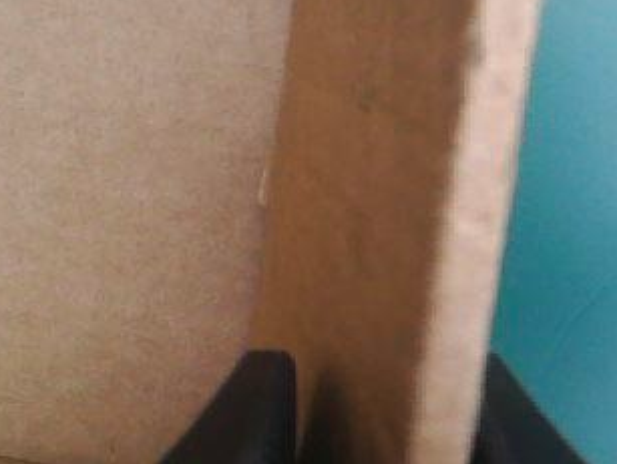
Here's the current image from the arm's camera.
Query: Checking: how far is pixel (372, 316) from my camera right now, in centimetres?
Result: 10 centimetres
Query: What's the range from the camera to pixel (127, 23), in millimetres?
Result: 189 millimetres
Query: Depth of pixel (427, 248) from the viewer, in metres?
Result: 0.09 metres
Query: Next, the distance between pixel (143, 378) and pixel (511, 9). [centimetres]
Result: 14 centimetres
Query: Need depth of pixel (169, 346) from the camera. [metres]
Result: 0.20 metres
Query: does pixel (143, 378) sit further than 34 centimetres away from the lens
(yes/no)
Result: no
